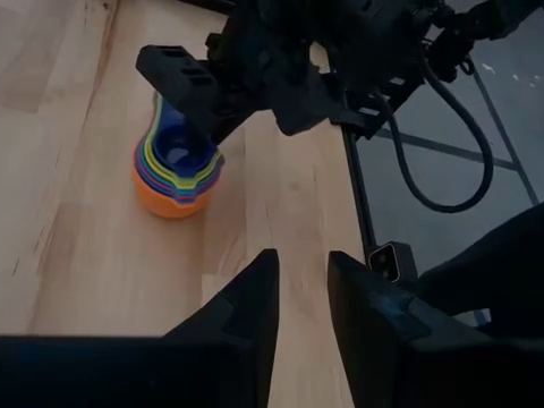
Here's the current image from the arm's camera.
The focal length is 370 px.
Compare the depth of point (441, 385) and point (290, 65). Which is farther?
Answer:
point (290, 65)
Compare the depth of point (438, 109) and point (328, 385). Which is farther?
Answer:
point (438, 109)
Compare the depth of point (363, 220) and point (359, 391). Which is farther?
Answer:
point (363, 220)
